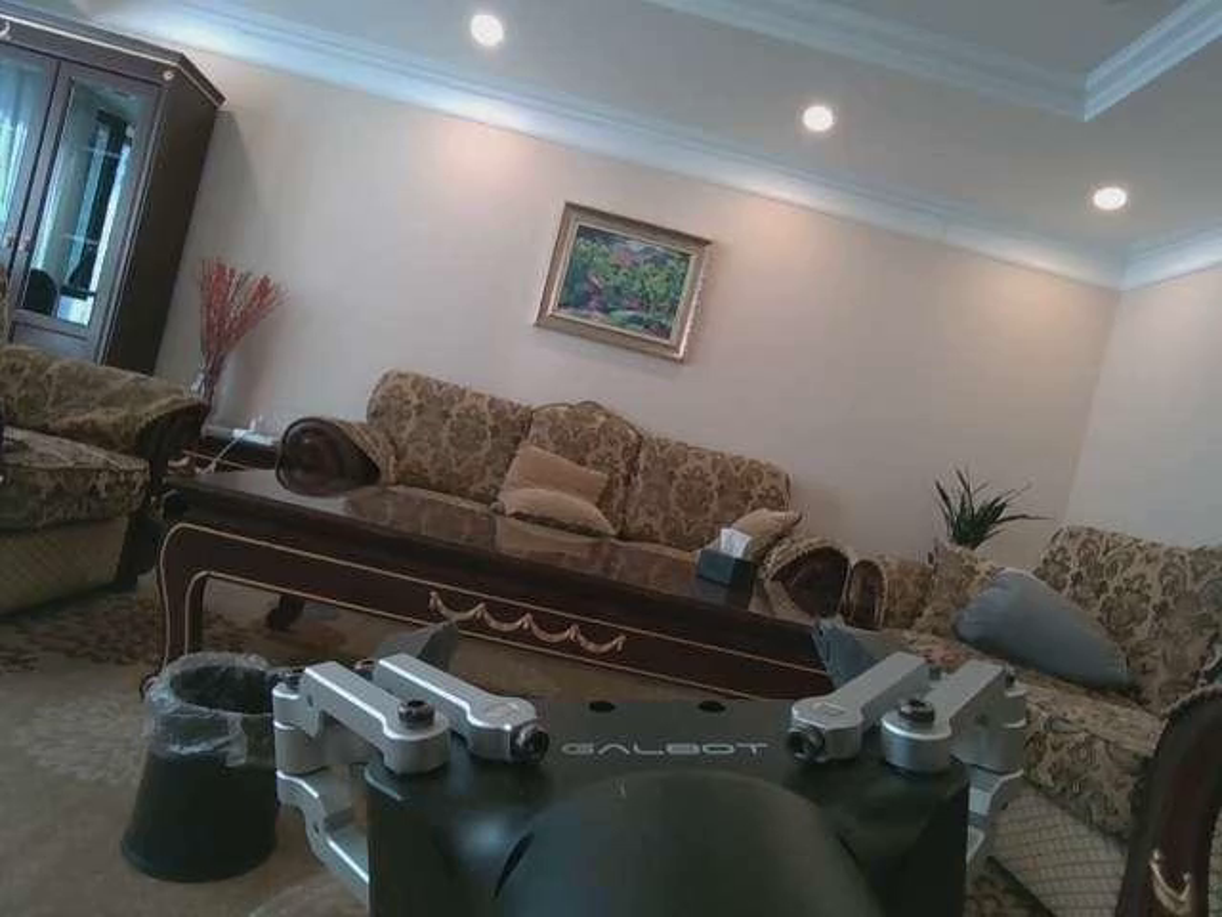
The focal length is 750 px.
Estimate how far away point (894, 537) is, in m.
3.971
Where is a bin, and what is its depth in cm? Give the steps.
Position in the image: (205, 765)
Opposite edges: (200, 652), (200, 881)
Span in the image = 881 - 652 = 229 px
Real span ≈ 35.6 cm
Depth = focal length × real span / span in the image = 750 × 35.6 / 229 = 116.6 cm
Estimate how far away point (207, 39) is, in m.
3.785
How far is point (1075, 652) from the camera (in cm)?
217.8
